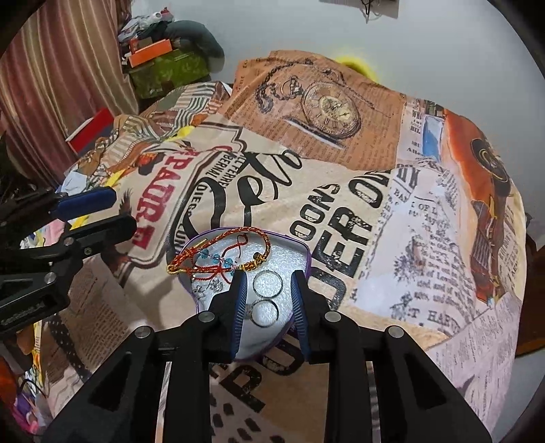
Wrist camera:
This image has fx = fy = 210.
Tell me how far into the scene the surface at (x=333, y=118) sits, measured from the camera. A rough figure will do. -> 35 centimeters.
Depth to the surface at (x=430, y=157), please. A rough figure will do. -> 32 centimeters.
Looking from the camera, how much further away is the surface at (x=121, y=328) than the surface at (x=358, y=333)? A rough figure will do. -> 7 centimeters.
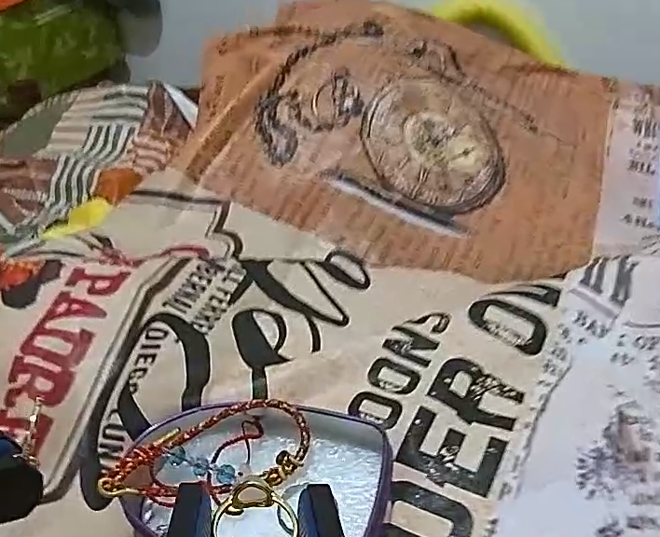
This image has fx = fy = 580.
Tell me how far into the scene the surface at (x=430, y=466) sits, measured from the camera. A rough figure will do. -> 22 centimeters.
Depth to the surface at (x=103, y=532), please. A rough figure will do. -> 21 centimeters.
Looking from the camera, how much further away is the surface at (x=281, y=19) than the surface at (x=162, y=444)? A rough figure will do. -> 40 centimeters.
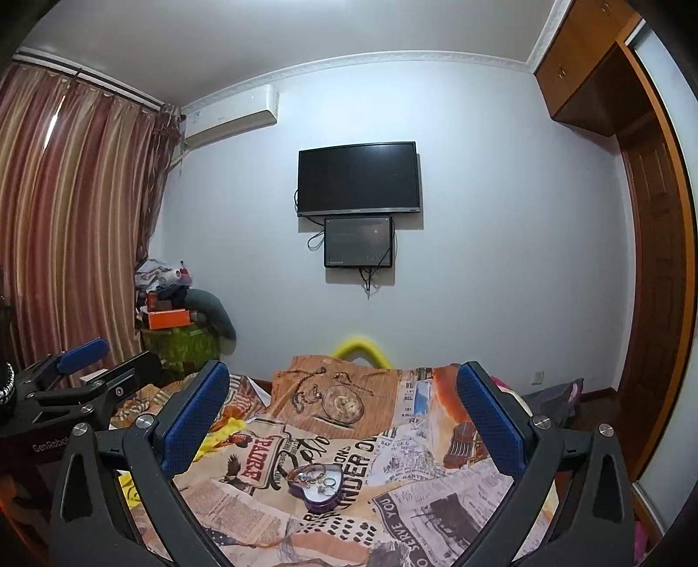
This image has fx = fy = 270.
Tell me how far into the scene the surface at (x=267, y=465) sits, measured from the camera. A rough figure will do. -> 44 centimeters.
Depth to the surface at (x=229, y=365), please. A rough figure will do. -> 187 centimeters.
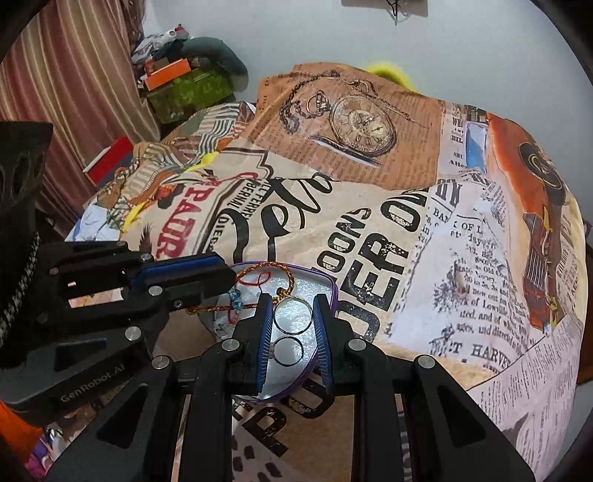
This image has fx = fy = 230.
Tell me how far into the scene the surface at (x=355, y=343) sits, measured from the camera. A rough figure will do. -> 8 centimeters.
Depth to the surface at (x=375, y=263), please. A rough figure will do. -> 18 centimeters.
